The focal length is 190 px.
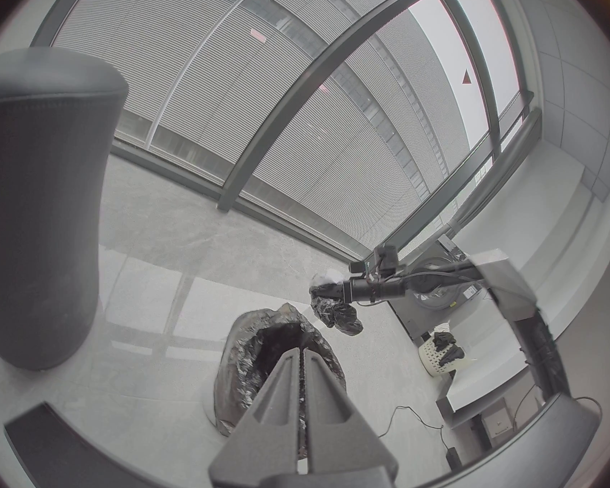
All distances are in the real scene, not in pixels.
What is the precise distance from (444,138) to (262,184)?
56.43 inches

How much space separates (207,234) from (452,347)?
1726 millimetres

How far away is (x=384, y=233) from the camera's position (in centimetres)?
171.5

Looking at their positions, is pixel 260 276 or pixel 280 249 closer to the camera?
pixel 260 276

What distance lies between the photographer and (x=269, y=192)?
1.108 metres

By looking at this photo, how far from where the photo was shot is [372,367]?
78.0cm

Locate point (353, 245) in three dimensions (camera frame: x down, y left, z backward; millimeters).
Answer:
(8, -447, -1693)

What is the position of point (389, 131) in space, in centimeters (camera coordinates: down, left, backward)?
(-72.2, -54.1, -103.0)

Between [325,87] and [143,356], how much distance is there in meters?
1.235

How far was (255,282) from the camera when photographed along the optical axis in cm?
71.7

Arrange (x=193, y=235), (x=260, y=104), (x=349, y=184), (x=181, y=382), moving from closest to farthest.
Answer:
(x=181, y=382) → (x=193, y=235) → (x=260, y=104) → (x=349, y=184)

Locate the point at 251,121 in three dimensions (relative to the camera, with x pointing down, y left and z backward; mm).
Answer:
(-620, 265, -819)

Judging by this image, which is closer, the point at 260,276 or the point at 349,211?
the point at 260,276

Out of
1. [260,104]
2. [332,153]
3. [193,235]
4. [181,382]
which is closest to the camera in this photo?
[181,382]

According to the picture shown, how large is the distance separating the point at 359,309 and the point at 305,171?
37.18 inches

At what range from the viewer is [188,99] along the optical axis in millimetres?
648

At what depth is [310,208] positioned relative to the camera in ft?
4.185

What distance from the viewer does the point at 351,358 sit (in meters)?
0.745

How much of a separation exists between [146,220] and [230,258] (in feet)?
1.169

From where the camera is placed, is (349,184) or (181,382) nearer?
(181,382)

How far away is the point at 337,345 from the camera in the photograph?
750mm

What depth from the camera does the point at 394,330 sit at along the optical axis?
4.211ft

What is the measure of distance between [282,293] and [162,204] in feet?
2.110
